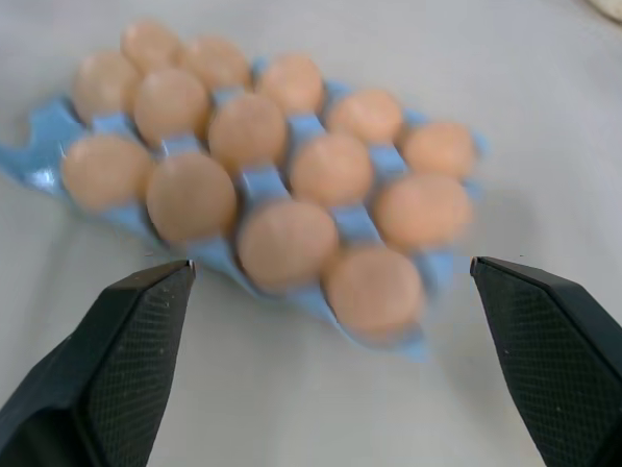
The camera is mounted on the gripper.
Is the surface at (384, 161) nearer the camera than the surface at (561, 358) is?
Nope
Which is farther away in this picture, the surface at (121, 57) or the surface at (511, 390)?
The surface at (121, 57)
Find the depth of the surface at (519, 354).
About 7.9cm
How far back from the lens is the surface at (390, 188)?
About 16.8cm
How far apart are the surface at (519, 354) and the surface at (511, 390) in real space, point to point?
About 1.0cm
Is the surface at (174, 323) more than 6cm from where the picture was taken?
Yep
